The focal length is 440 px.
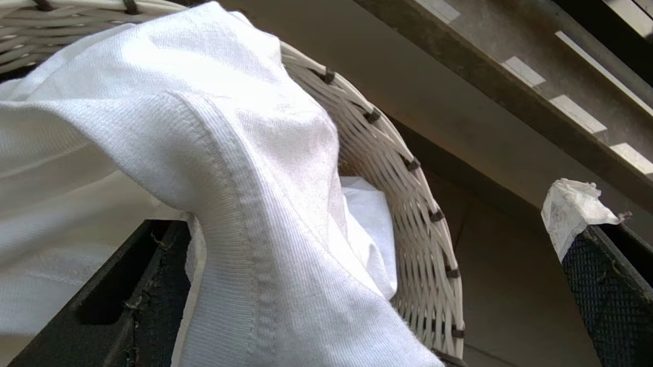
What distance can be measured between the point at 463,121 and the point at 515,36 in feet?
0.465

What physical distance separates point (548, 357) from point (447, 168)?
0.409 m

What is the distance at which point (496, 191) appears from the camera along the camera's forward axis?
70.9 cm

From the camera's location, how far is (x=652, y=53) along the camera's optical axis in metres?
0.455

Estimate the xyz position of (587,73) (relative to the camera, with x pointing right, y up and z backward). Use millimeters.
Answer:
(292, 123, -489)

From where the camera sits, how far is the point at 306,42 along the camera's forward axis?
1.792 feet

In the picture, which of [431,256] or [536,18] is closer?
[431,256]

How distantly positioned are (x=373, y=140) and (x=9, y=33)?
0.210 meters

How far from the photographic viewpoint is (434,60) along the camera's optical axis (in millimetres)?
495

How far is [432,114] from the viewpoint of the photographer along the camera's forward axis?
1.932 feet

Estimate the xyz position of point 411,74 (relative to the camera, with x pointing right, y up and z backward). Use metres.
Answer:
(0.102, 0.130, -0.531)

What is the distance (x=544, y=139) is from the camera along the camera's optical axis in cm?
54.6

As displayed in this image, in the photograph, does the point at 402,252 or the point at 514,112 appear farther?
the point at 514,112

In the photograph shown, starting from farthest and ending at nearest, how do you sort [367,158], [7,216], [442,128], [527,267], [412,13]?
[527,267] > [442,128] > [412,13] > [367,158] > [7,216]

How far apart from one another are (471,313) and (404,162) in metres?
0.515

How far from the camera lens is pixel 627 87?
509 millimetres

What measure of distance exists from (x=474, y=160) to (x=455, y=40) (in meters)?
0.260

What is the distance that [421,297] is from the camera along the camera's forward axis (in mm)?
316

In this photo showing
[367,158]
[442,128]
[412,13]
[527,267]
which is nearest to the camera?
[367,158]

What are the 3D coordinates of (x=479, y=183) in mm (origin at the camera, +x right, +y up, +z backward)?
(247, 0, -705)

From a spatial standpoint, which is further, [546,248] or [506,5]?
[546,248]

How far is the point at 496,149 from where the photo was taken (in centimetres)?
60.8

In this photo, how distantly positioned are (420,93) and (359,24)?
0.125 metres
